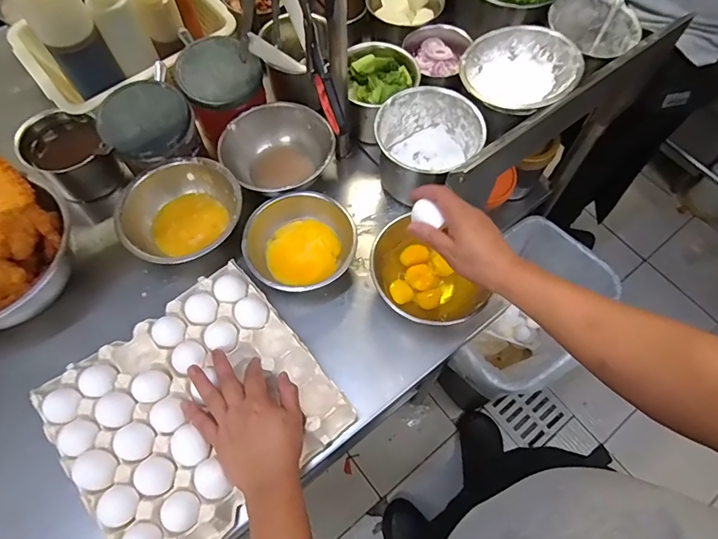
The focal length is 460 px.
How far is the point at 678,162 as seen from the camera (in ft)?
5.254

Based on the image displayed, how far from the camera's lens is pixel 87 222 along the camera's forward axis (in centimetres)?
80.6

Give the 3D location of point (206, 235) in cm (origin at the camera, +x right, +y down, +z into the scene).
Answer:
(-22.9, -5.0, 70.7)

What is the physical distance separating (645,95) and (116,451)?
3.557ft

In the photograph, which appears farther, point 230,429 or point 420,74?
point 420,74

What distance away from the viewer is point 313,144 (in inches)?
29.92

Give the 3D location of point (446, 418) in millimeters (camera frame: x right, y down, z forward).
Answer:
(274, 464, 1420)

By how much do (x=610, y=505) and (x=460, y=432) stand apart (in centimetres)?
113.4

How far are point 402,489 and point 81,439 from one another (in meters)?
1.019

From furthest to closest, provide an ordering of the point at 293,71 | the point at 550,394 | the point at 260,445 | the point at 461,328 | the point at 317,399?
the point at 550,394 > the point at 293,71 > the point at 461,328 > the point at 317,399 > the point at 260,445

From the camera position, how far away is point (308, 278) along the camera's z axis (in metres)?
0.662

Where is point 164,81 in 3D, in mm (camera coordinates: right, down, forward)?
(-295, -286, 721)

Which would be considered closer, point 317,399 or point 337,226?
point 317,399

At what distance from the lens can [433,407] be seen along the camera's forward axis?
143.8 centimetres

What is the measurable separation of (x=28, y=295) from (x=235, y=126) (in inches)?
14.41

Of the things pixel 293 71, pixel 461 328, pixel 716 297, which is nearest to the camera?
pixel 461 328

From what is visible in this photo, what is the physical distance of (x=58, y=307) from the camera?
0.697 meters

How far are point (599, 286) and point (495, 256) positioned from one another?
0.703m

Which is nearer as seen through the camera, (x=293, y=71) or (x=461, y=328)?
(x=461, y=328)

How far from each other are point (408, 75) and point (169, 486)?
2.189 ft

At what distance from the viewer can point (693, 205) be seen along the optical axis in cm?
171.0

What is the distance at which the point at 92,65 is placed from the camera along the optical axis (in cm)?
74.5

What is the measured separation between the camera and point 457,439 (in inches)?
54.88
